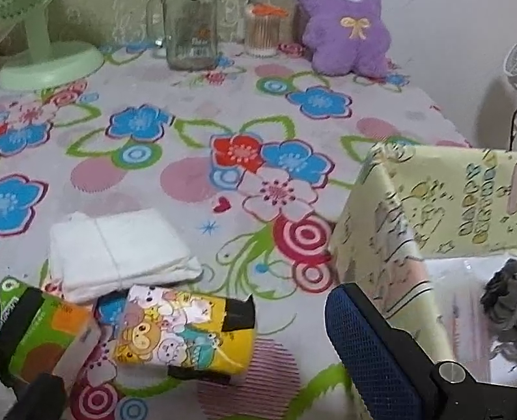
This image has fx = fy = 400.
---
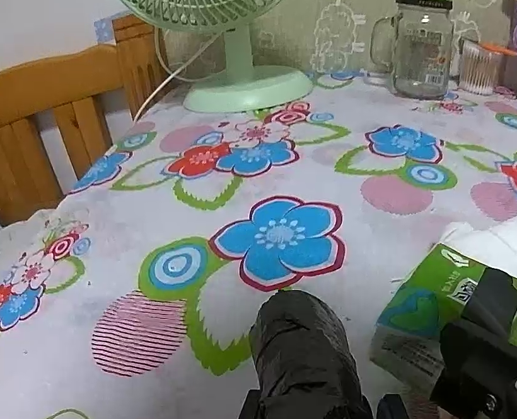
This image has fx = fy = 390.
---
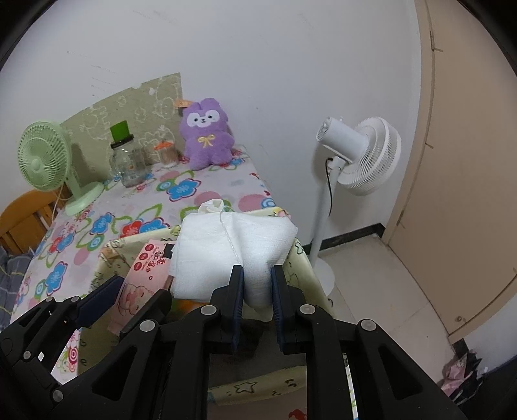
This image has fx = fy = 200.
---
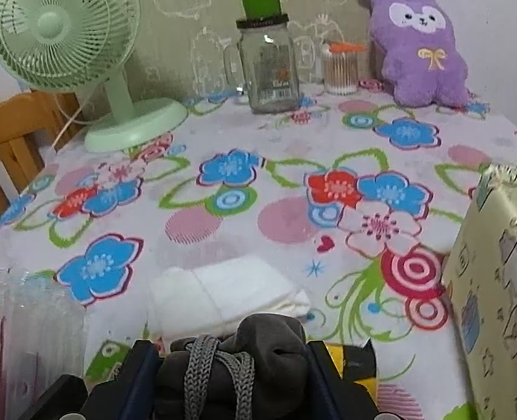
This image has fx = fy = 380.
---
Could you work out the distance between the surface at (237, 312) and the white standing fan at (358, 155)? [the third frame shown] The real-world distance between the surface at (237, 312) and the white standing fan at (358, 155) is approximately 24.3 inches.
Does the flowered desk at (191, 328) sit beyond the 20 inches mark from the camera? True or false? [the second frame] False
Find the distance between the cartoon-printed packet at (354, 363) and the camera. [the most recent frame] The cartoon-printed packet at (354, 363) appears at a camera distance of 6.8 inches.
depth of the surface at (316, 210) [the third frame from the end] The surface at (316, 210) is at a depth of 10.4 inches.
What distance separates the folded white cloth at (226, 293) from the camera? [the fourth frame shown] The distance from the camera to the folded white cloth at (226, 293) is 8.6 inches.
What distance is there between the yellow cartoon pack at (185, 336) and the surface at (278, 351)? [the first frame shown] Measured point to point, the yellow cartoon pack at (185, 336) and the surface at (278, 351) are 2.4 inches apart.
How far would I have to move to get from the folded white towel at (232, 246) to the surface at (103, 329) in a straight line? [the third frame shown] As the crow flies, the folded white towel at (232, 246) to the surface at (103, 329) is 5.7 inches.
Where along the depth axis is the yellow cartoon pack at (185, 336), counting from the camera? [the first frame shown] Seen from the camera, the yellow cartoon pack at (185, 336) lies at a depth of 7.9 inches.
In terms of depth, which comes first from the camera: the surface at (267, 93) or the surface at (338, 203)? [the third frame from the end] Between the surface at (267, 93) and the surface at (338, 203), the one closer to the camera is the surface at (338, 203).
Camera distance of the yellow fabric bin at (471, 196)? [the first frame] Along the camera's viewing axis, the yellow fabric bin at (471, 196) is 9.3 inches out.
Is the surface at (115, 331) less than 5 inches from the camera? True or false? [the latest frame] False
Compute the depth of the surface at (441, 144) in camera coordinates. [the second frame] The distance from the camera to the surface at (441, 144) is 13.4 inches.
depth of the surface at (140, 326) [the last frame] Along the camera's viewing axis, the surface at (140, 326) is 9.5 inches out.
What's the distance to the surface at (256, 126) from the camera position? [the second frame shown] The estimated depth of the surface at (256, 126) from the camera is 16.2 inches.
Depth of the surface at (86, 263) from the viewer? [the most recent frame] From the look of it, the surface at (86, 263) is 12.2 inches from the camera.
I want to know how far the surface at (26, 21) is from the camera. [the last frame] The surface at (26, 21) lies at roughly 13.9 inches from the camera.
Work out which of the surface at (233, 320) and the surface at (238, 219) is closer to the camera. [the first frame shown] Of the surface at (233, 320) and the surface at (238, 219), the lower depth value goes to the surface at (233, 320).
